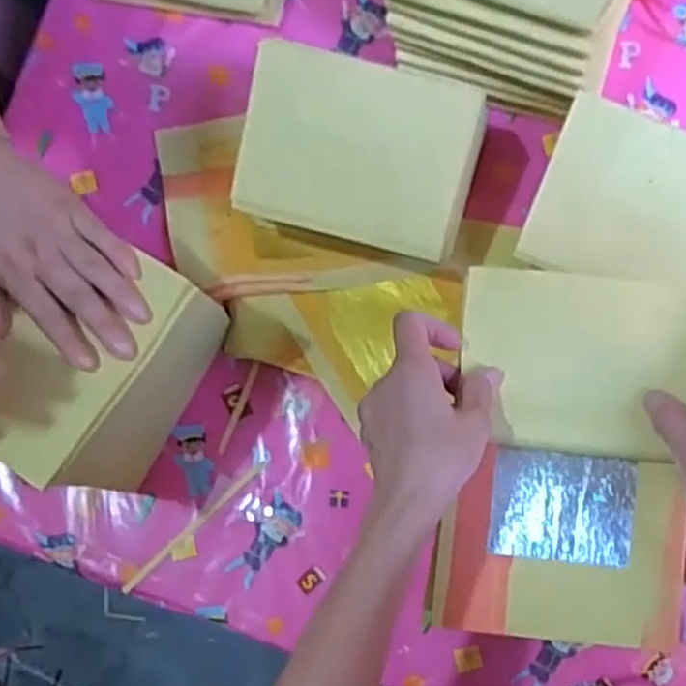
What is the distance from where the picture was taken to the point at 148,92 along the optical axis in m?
0.72

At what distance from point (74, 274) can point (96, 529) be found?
8.93 inches

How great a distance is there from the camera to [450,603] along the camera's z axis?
0.47 meters

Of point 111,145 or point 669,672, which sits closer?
point 669,672

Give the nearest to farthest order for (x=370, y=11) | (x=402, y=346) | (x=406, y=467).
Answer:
(x=406, y=467) → (x=402, y=346) → (x=370, y=11)

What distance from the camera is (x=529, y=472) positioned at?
1.582ft

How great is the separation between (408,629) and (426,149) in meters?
0.37

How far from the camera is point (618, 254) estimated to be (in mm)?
556

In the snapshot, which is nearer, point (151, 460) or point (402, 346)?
point (402, 346)

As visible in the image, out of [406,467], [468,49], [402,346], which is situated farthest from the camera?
[468,49]

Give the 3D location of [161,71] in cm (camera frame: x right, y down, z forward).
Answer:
(-14.5, -21.6, 72.4)

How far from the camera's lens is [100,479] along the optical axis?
0.62 meters

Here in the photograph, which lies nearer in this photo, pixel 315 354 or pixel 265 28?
pixel 315 354

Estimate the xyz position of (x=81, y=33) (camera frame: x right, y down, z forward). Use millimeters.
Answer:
(-207, -243, 730)

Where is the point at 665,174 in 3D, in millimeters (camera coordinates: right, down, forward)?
(223, -113, 537)

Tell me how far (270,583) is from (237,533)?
0.05 m

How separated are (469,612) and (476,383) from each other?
0.483 ft

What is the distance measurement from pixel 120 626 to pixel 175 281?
1061 mm

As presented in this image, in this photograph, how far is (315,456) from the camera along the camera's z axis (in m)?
0.63

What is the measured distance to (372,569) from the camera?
390 mm

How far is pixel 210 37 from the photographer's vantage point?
72.4cm

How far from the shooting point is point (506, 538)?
0.47 m

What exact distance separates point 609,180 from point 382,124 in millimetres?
173
